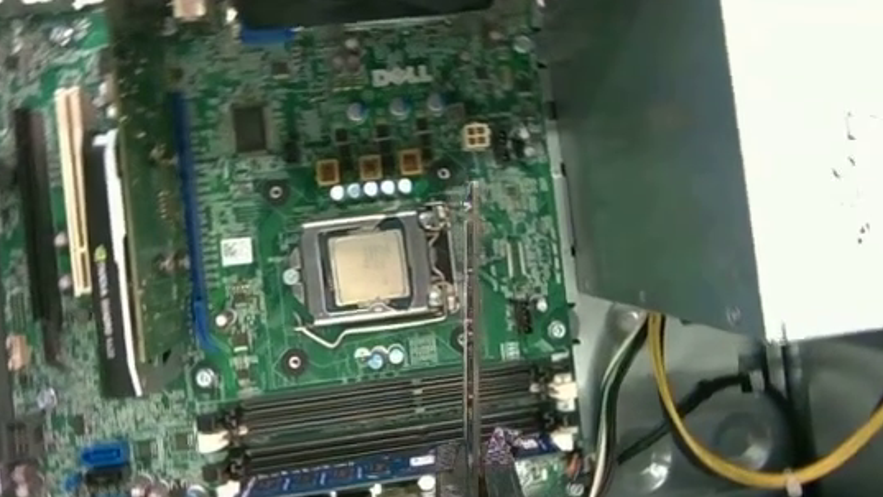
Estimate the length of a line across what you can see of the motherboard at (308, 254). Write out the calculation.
Physical size ≈ 24.5 cm
Opposite edges: (1, 274), (559, 238)
Size in pixels = sqrt((559 - 1)^2 + (274 - 238)^2) = 559 px
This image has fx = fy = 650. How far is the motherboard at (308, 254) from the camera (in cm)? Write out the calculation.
Distance = focal length * physical size / size in pixels = 650 * 24.5 / 559 = 28.5 cm
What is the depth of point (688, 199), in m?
0.192
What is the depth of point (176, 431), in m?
0.281
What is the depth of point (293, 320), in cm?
28.8
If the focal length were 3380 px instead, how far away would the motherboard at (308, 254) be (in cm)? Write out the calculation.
Distance = focal length * physical size / size in pixels = 3380 * 24.5 / 559 = 148.1 cm
